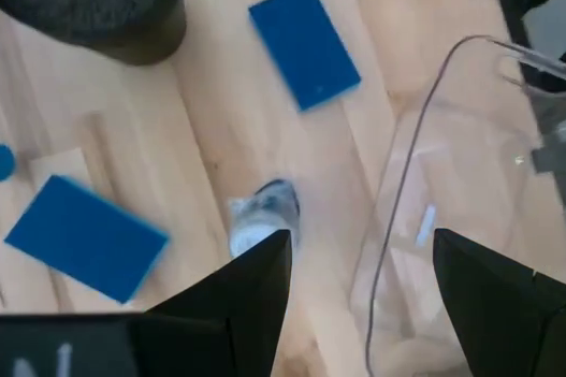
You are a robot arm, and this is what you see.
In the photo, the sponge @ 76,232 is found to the left of the gripper.
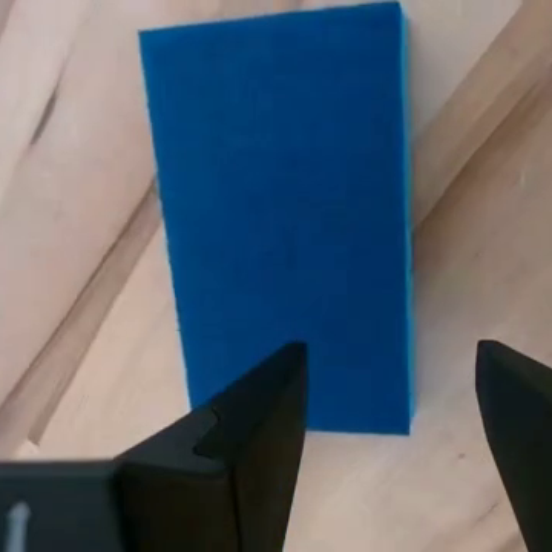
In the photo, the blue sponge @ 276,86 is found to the left of the gripper.
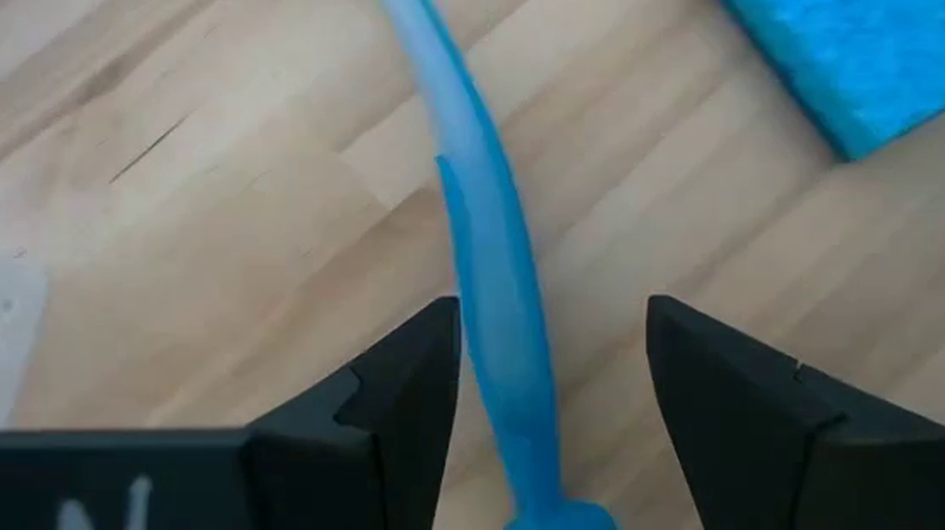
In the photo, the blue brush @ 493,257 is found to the left of the gripper.
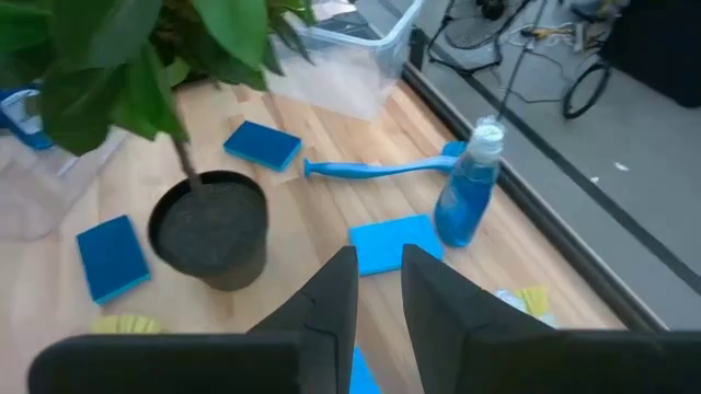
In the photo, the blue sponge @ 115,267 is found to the left of the gripper.
